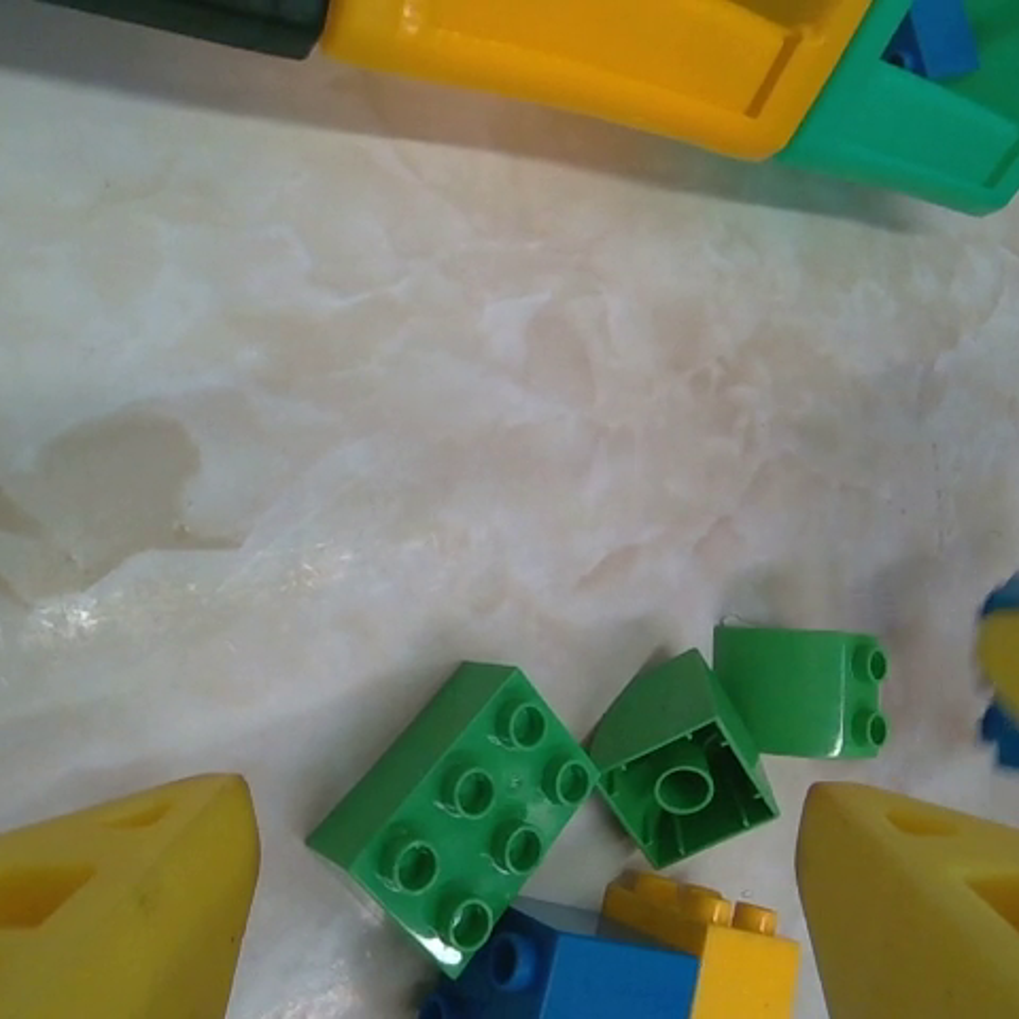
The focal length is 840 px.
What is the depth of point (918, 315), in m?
0.299
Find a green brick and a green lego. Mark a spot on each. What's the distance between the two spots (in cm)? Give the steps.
Green brick: at (801, 688), depth: about 20.7 cm
Green lego: at (453, 818), depth: about 15.1 cm
Gap in the image plane: about 8.3 cm
Depth gap = 20.7 - 15.1 = 5.6 cm
Distance = sqrt(gap in the image plane^2 + depth gap^2) = sqrt(8.3^2 + 5.6^2) = 10.0 cm
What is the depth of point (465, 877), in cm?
15.0
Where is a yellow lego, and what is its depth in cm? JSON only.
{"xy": [750, 966], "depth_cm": 17.5}
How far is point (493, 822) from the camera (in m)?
0.156
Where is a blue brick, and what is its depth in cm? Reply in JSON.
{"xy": [550, 964], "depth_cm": 14.5}
